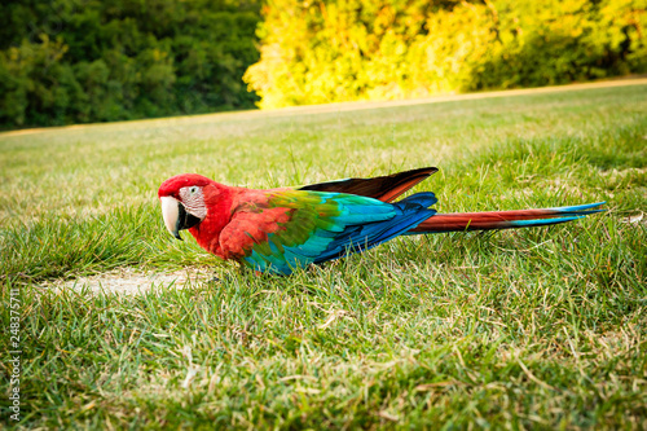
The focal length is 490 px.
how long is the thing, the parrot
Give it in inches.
31.9in

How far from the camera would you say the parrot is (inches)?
35.8in

